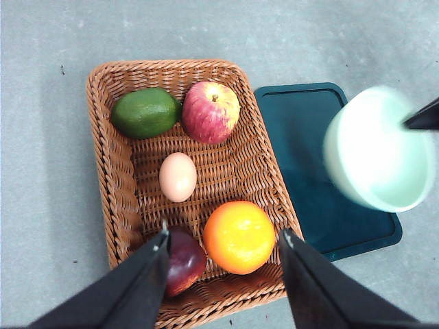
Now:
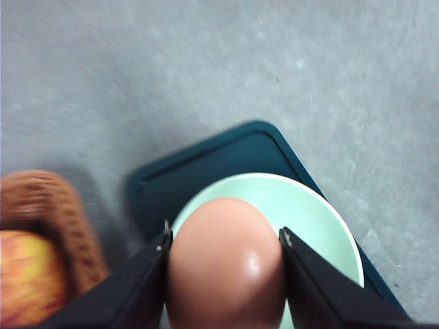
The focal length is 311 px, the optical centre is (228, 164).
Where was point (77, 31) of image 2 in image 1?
out of view
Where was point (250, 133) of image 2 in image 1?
[327, 90]
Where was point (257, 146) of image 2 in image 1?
[329, 98]
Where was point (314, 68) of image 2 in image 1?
[370, 66]
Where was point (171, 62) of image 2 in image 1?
[285, 34]
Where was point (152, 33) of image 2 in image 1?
[276, 12]
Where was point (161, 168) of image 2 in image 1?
[274, 91]
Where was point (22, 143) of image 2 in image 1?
[196, 51]
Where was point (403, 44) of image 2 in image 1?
[427, 71]
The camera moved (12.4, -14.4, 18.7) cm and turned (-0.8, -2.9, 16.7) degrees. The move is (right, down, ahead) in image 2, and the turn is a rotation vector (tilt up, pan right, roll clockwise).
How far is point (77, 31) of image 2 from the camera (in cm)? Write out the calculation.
In image 1: out of view, so can't triangulate
Depth by eye ≈ 37.3 cm
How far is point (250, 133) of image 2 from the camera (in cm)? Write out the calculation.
In image 1: (327, 90)
Lens distortion: small
With the camera's turn undone = (327, 90) rotated by (0.8, 2.9, -16.7) degrees = (318, 56)
Parallax in y = 56 - 133 = -77 px
Pixels from centre = 56 - 164 = -108 px
Depth = (focal length · move down - pixels from centre · move ahead) / parallax = (311 · (-14.4) - (-108) · 18.7) / (-77) = (-4478.4 - (-2019.6)) / (-77) = -2458.8 / (-77) = 31.9 cm
